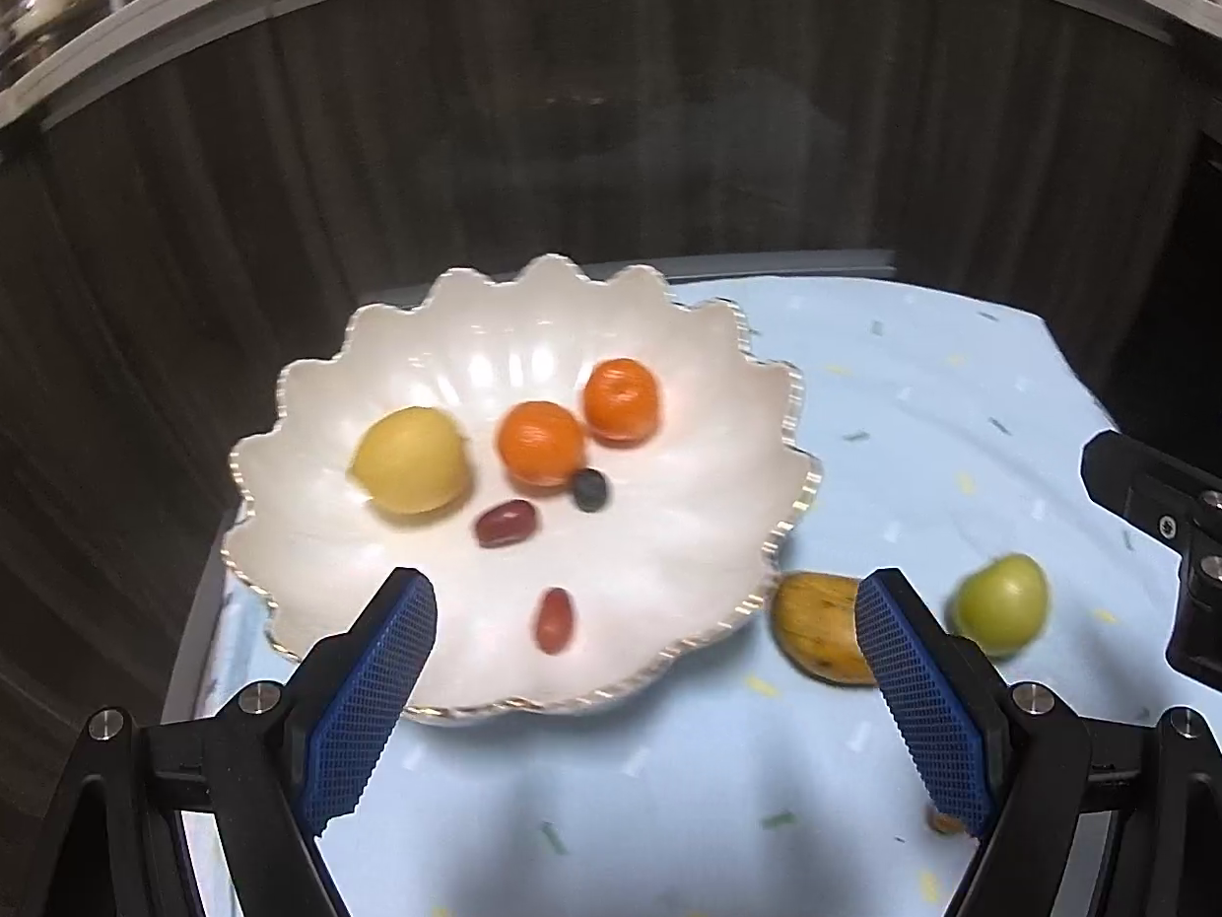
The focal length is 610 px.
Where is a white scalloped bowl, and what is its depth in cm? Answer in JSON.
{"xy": [671, 567], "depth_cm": 27.8}
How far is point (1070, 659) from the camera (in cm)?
22.6
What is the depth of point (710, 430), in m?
0.328
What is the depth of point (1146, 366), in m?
0.615
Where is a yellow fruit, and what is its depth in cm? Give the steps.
Position in the image: (408, 459)
Endpoints: (387, 416), (434, 510)
Size in the image = sqrt((434 - 387)**2 + (510 - 416)**2) = 105 px
Real size ~ 5.2 cm
Distance = focal length * real size / size in the image = 610 * 5.2 / 105 = 30.2 cm
